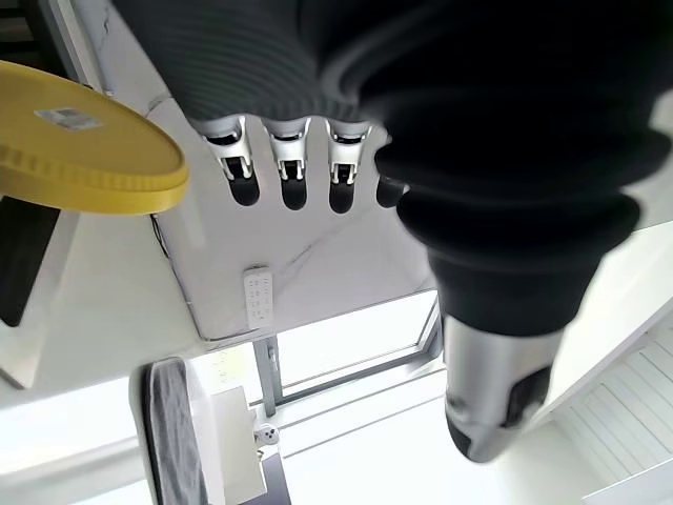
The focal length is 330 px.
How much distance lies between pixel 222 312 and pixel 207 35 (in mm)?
916

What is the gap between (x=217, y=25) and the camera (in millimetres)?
63

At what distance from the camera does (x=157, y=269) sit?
605 mm

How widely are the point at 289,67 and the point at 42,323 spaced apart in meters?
0.242

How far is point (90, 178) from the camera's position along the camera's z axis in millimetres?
236

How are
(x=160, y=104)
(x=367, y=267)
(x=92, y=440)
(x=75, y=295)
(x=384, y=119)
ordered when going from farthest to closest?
1. (x=367, y=267)
2. (x=160, y=104)
3. (x=75, y=295)
4. (x=92, y=440)
5. (x=384, y=119)

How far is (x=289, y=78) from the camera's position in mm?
72

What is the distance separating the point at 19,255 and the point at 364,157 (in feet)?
2.153

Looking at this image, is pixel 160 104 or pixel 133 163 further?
pixel 160 104

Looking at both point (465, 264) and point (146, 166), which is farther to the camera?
point (146, 166)

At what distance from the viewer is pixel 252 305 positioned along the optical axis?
91.6 centimetres

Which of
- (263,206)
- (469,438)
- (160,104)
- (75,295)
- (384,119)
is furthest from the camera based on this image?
(263,206)

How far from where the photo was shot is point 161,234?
0.696m

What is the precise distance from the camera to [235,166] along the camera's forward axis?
0.506 feet

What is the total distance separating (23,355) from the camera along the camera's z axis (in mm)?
186

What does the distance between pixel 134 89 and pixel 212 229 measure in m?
0.293

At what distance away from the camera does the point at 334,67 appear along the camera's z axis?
0.064 m

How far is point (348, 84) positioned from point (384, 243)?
0.918 m

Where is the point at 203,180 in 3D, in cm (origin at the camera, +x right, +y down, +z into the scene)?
(-27.9, -18.0, 66.1)

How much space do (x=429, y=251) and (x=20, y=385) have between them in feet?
0.754

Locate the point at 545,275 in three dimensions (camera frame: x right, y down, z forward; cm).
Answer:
(3.8, 0.1, 6.2)

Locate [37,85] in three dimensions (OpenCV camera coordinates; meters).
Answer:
(-0.269, -0.162, 0.286)

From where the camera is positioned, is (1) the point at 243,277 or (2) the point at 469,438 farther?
(1) the point at 243,277
